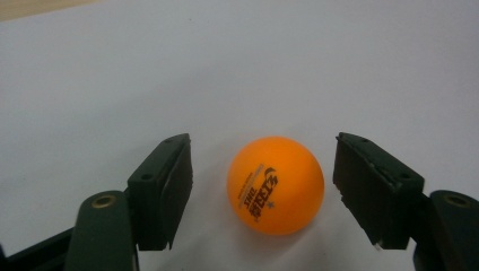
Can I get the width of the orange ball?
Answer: 3.7 centimeters
